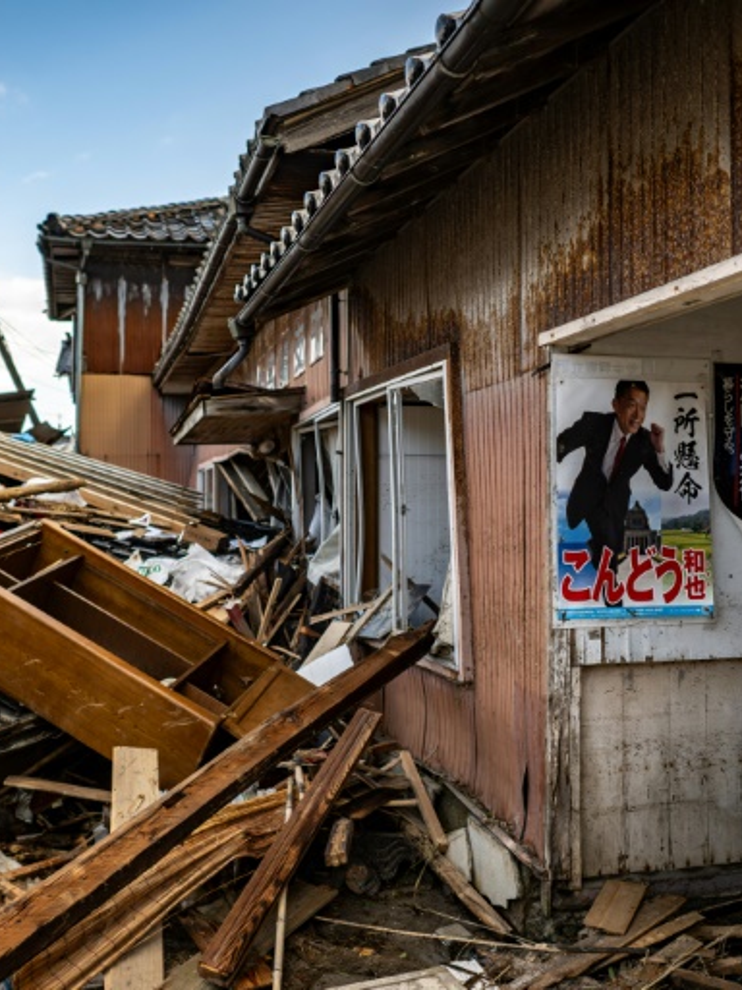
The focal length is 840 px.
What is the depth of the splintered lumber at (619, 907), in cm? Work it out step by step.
Endpoints: (630, 880), (603, 933)
Physical span ≈ 28.8 cm
Span in the image = sqrt((630 - 603)^2 + (933 - 880)^2) = 59 px
Distance from the camera = focal length * physical span / span in the image = 840 * 28.8 / 59 = 410.0 cm
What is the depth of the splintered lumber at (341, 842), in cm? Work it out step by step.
Endpoints: (343, 817), (334, 868)
Physical span ≈ 29.1 cm
Span in the image = sqrt((343 - 334)^2 + (868 - 817)^2) = 52 px
Distance from the camera = focal length * physical span / span in the image = 840 * 29.1 / 52 = 470.1 cm
